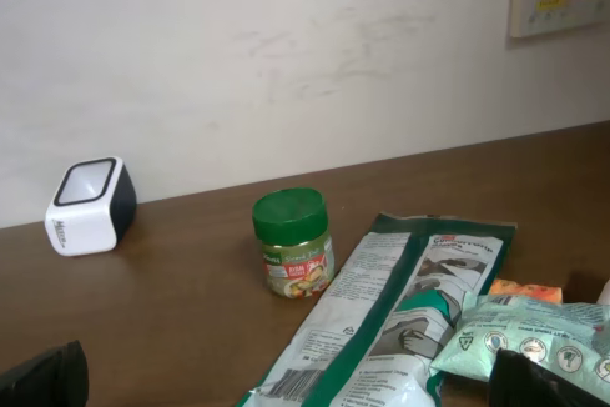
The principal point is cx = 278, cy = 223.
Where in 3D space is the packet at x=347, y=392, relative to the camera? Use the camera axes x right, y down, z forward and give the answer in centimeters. (4.1, 10.2, 24.2)
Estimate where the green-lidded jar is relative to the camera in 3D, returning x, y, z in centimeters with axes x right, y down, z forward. (0.9, -0.9, 34.5)
